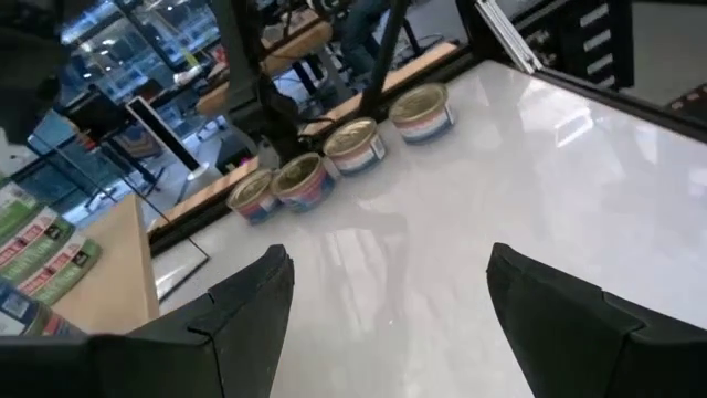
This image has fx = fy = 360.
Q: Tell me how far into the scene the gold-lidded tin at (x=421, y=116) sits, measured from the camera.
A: ~18.2 in.
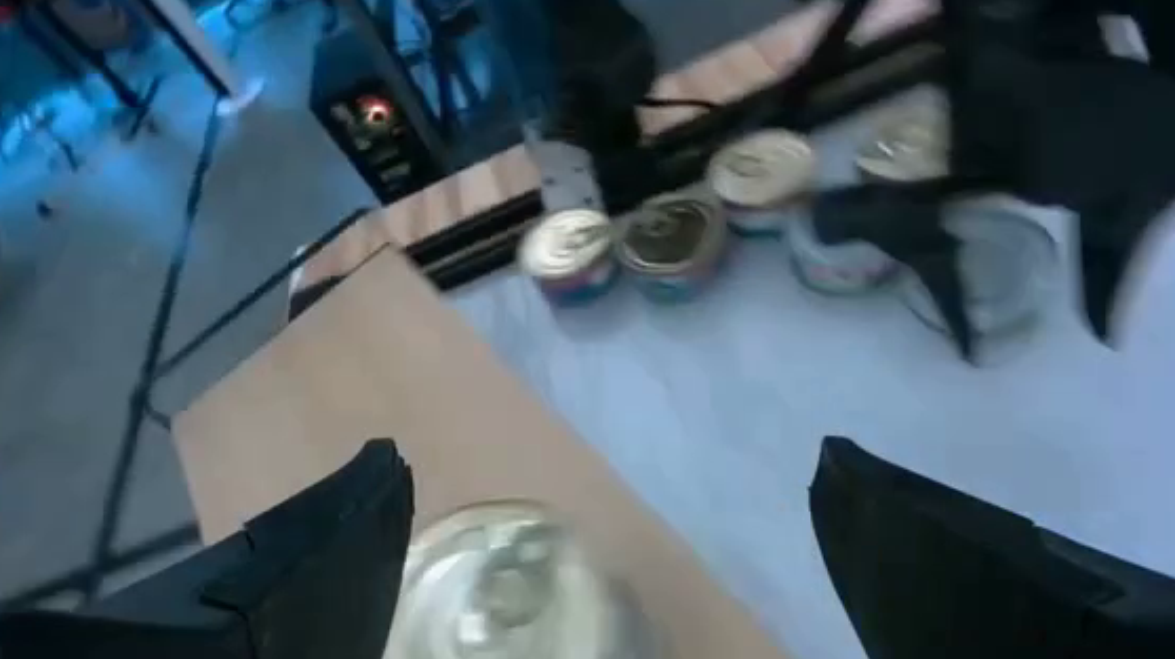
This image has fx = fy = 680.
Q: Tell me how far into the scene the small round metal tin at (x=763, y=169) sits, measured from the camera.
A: ~20.6 in.
